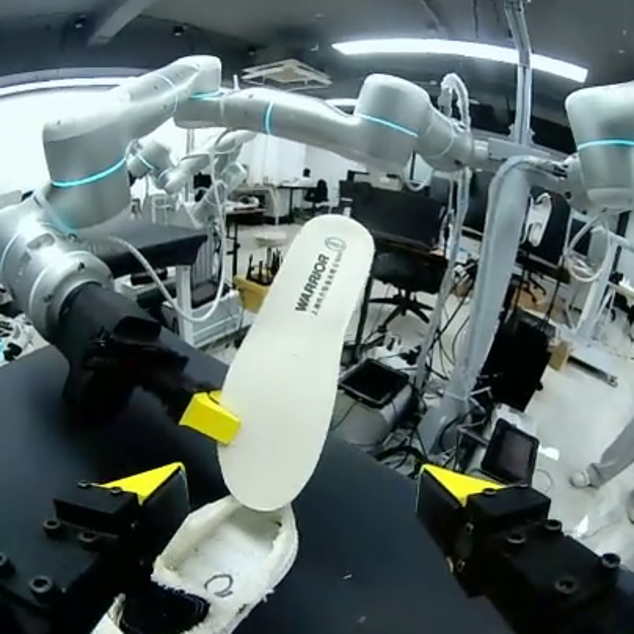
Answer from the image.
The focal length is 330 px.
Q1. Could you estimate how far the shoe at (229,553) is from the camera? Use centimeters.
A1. 24.8 centimeters

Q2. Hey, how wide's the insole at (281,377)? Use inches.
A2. 3.0 inches

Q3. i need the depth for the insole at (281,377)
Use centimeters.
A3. 24.0 centimeters

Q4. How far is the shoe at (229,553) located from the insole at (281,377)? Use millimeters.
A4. 165 millimeters

